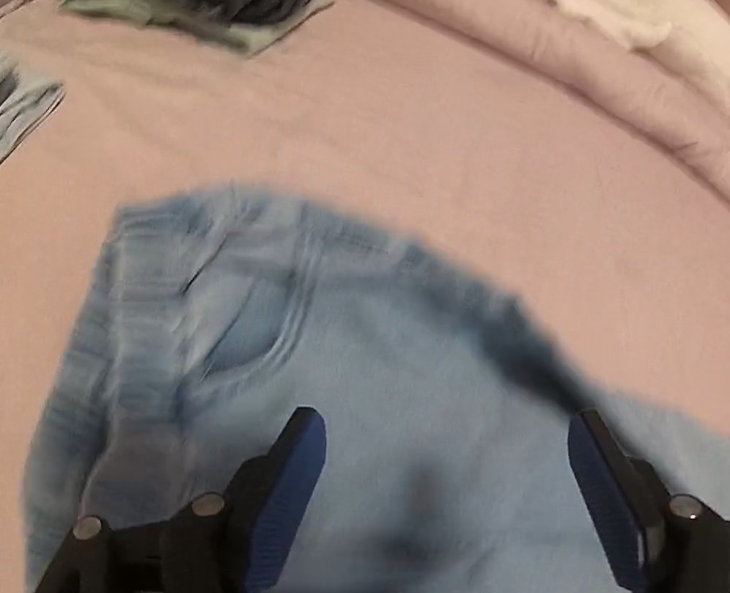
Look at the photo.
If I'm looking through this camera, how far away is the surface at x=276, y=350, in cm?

20.0cm

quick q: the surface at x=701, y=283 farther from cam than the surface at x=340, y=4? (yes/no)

no

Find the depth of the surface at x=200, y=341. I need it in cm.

17.7cm

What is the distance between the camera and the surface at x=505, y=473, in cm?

18.6cm

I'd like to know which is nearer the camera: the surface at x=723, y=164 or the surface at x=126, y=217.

the surface at x=126, y=217

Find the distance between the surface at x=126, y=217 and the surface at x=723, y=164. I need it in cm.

74.3cm

